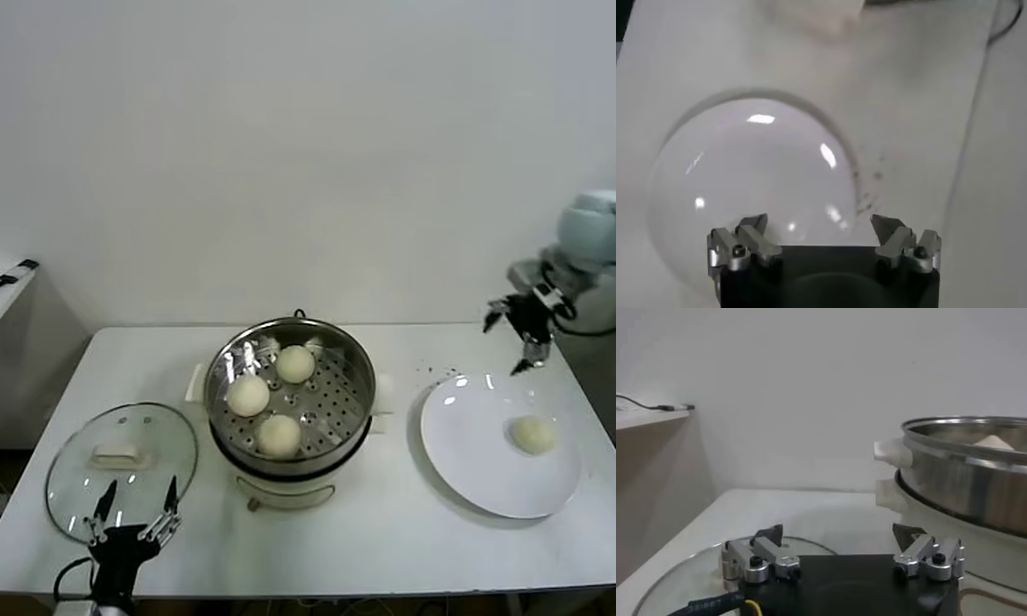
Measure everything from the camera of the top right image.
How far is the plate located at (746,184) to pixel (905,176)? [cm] 27.5 cm
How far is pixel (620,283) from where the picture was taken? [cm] 38.9 cm
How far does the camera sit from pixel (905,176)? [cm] 49.4 cm
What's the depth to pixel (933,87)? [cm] 50.5 cm
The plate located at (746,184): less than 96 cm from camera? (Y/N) Y
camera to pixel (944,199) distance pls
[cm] 51.3 cm
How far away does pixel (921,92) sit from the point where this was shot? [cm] 49.9 cm
